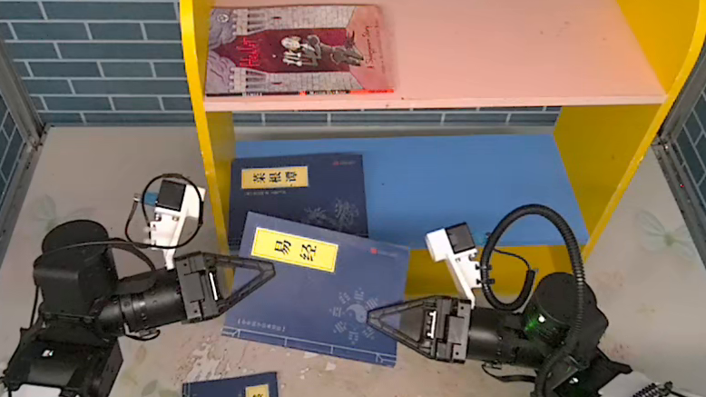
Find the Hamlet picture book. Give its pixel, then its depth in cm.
(274, 50), 73.8 cm
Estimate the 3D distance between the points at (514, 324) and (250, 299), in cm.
27.5
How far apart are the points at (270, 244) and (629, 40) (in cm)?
47.6
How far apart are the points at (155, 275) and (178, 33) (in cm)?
23.7
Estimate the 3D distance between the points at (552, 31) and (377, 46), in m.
0.21
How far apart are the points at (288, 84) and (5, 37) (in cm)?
67.8
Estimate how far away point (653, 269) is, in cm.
106.1
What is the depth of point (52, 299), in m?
0.58
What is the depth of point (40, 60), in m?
1.18
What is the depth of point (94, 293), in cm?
60.2
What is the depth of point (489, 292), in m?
0.73
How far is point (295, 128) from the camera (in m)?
1.28
